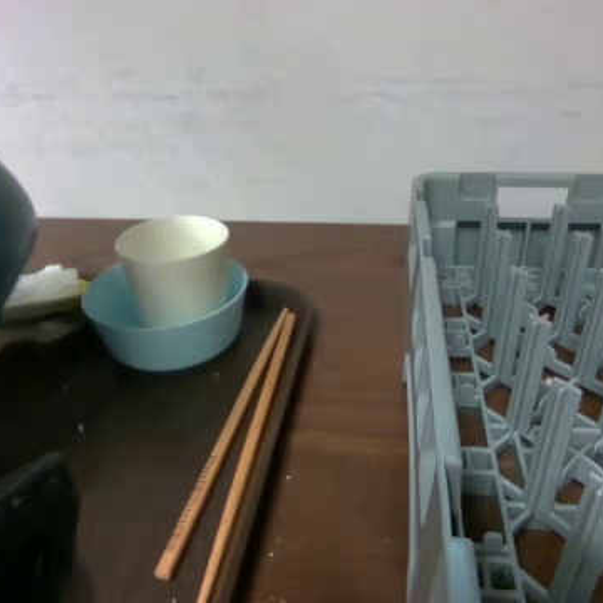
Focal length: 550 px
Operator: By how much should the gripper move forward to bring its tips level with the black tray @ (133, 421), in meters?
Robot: 0.21
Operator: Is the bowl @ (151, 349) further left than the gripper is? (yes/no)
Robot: Yes.
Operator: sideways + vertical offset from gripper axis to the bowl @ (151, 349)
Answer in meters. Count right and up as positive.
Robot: (-0.13, -0.11)
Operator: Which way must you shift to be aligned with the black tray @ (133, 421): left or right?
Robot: left
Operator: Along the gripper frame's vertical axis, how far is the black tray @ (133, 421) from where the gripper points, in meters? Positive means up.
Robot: -0.14
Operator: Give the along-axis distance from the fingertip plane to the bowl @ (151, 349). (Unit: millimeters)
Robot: 246
